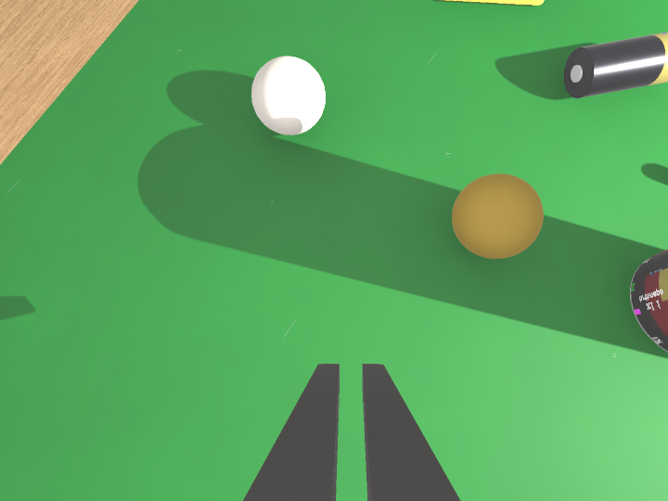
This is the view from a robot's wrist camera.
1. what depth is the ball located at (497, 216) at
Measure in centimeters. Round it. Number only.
17
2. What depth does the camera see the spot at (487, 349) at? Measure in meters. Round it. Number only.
0.19
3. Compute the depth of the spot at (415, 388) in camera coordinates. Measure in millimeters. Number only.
184
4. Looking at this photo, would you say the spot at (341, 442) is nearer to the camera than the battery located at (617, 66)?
Yes.
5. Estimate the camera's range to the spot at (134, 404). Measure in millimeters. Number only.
188
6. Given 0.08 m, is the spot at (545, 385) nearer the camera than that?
No.
